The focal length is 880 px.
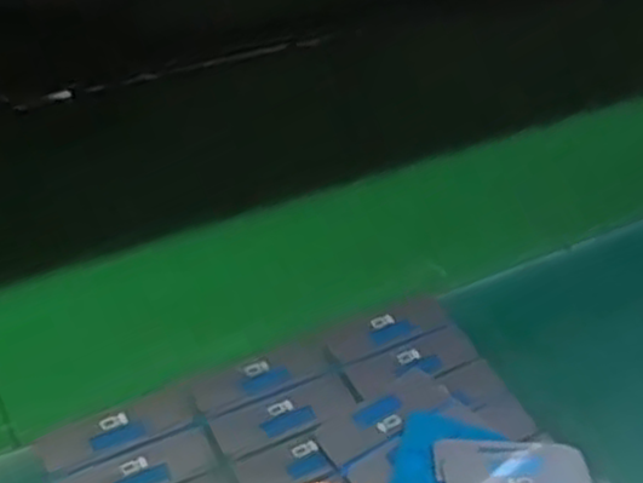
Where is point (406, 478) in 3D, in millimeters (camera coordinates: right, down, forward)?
(39, 110, 396)

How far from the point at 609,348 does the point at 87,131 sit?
0.56 meters

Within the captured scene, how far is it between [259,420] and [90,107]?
1.644ft

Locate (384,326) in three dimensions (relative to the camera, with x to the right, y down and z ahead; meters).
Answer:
(0.034, 0.047, 0.474)

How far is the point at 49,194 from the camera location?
0.83 m

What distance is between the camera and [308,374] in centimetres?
44.3

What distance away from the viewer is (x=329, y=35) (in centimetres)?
107.0

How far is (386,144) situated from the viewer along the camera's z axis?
1.11m

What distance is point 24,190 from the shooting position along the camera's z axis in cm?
82.3

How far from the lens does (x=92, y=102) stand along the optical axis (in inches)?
33.02

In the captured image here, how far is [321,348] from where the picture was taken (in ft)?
1.50

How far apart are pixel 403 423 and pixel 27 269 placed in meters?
0.52

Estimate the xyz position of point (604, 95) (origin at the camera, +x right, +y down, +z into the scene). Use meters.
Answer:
(0.325, -0.166, 1.012)

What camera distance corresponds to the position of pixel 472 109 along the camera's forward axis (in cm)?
107.5

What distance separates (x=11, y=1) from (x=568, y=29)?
58.3 cm

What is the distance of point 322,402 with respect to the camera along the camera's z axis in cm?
43.1
